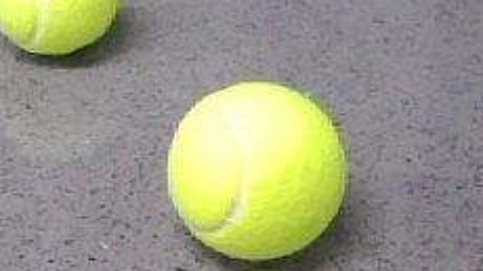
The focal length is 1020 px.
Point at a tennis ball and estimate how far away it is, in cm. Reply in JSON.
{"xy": [257, 150], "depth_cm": 36.4}
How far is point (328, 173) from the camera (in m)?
0.374
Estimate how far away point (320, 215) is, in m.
0.377
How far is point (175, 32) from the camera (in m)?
0.570
